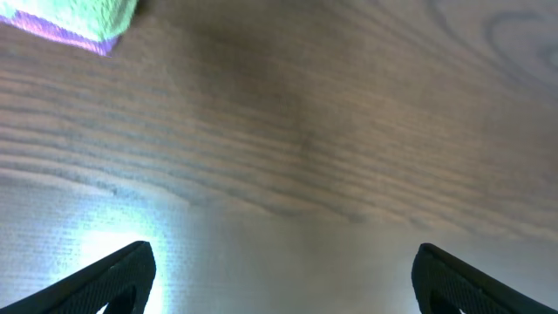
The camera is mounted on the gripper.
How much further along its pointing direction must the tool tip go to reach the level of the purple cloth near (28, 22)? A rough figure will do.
13 cm

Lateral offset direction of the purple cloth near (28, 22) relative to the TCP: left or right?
left

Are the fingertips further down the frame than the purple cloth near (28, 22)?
yes

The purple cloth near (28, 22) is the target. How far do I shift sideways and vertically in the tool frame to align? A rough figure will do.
left by 16 cm, up by 7 cm

